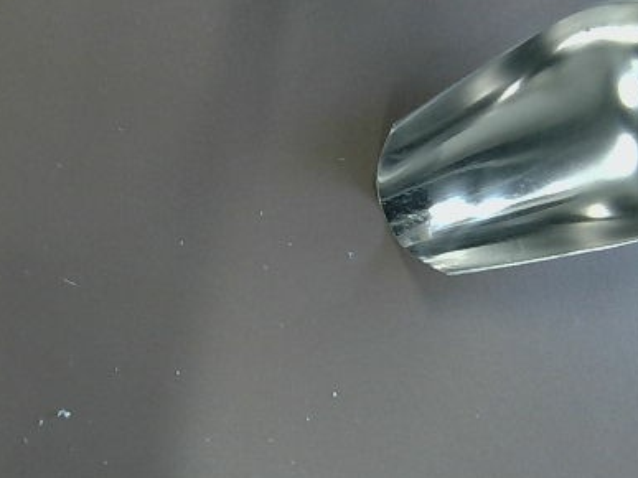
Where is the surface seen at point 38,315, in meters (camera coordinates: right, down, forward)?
(-0.122, 0.033, 0.329)

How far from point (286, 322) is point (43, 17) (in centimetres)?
17.1

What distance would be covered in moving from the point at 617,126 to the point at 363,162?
0.350 feet

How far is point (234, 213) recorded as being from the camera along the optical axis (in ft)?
1.105

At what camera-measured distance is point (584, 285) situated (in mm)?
346

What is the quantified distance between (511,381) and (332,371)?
8.1 cm

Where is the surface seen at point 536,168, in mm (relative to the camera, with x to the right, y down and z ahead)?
(90, -29, 320)

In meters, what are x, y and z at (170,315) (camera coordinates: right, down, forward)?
(-0.065, 0.034, 0.333)

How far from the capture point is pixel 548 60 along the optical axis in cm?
31.7

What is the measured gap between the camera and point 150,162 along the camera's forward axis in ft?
1.100

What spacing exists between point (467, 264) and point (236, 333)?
0.345 feet

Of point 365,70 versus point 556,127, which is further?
point 365,70

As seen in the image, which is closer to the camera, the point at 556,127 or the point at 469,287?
the point at 556,127

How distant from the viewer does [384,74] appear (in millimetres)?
344

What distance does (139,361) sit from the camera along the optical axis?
33.2 cm

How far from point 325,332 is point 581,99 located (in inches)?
5.73

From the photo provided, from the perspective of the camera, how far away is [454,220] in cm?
32.7

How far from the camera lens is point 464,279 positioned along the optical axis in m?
0.343

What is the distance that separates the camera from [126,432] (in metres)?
0.330

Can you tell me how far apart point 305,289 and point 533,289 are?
103mm
